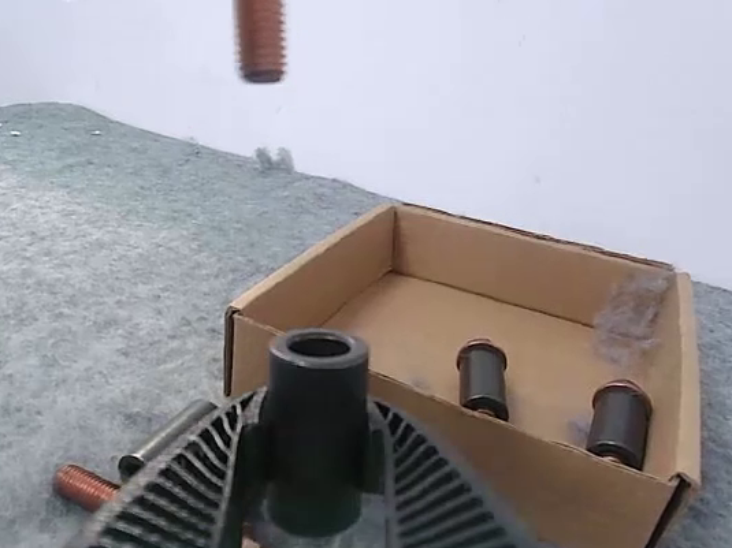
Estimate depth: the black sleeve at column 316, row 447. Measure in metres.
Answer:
About 0.113 m
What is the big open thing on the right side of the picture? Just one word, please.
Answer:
Box
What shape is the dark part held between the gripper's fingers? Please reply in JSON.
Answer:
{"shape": "hollow cylinder"}
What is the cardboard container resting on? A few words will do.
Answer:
A grey, fuzzy, felt-like surface
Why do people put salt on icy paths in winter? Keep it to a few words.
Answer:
To melt the ice
